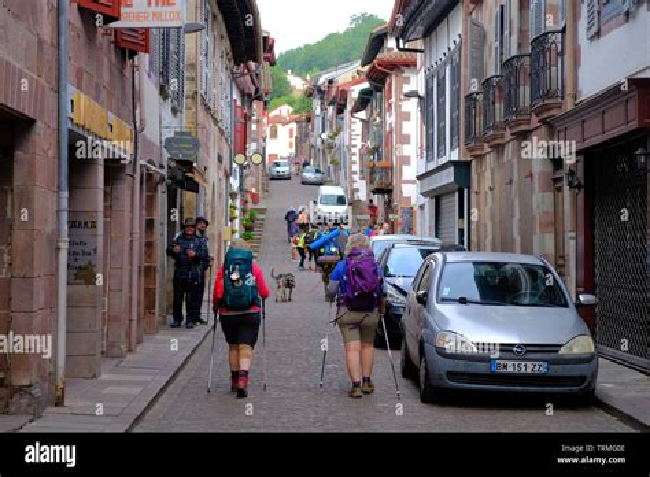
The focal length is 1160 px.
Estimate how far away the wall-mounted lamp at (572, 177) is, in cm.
1772.7
